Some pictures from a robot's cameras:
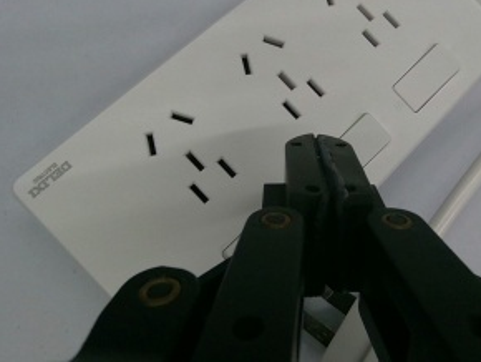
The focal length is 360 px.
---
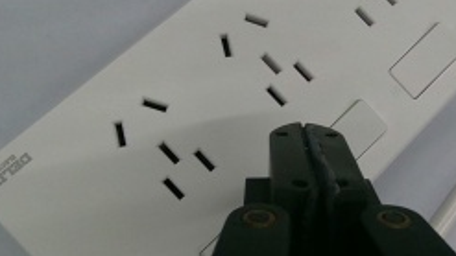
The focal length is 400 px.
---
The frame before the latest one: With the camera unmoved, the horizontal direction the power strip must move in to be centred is left.
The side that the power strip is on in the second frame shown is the right.
